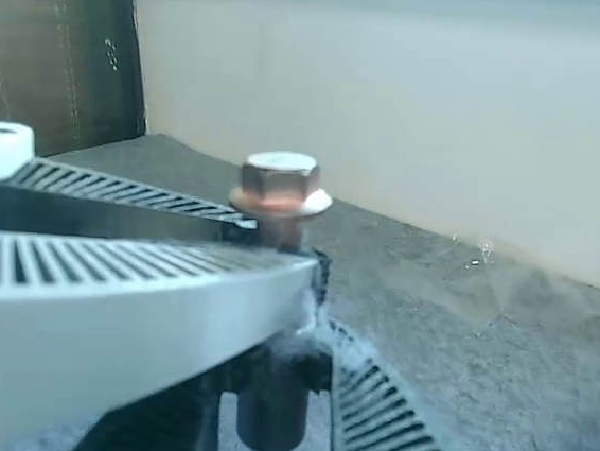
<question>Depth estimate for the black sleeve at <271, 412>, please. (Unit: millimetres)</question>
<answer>112 millimetres</answer>
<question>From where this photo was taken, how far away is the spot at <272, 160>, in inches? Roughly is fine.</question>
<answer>4 inches</answer>
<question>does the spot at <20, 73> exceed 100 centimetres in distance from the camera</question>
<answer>No</answer>
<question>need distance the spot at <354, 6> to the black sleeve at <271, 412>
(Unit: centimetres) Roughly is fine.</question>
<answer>47 centimetres</answer>
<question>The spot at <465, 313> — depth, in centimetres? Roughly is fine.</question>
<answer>37 centimetres</answer>
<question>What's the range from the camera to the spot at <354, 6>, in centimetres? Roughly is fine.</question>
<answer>49 centimetres</answer>
